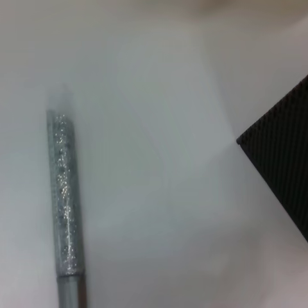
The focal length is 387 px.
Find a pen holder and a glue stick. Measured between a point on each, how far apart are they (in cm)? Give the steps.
Pen holder: pixel (290, 174), depth ~ 18.5 cm
Glue stick: pixel (65, 205), depth ~ 19.4 cm
Difference across the image ~ 10.9 cm
Depth difference = 19.4 - 18.5 = 0.9 cm
Distance = sqrt(difference across the image**2 + depth difference**2) = sqrt(10.9**2 + 0.9**2) = 10.9 cm
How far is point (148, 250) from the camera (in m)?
0.199
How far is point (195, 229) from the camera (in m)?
0.203
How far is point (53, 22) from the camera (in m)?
0.234
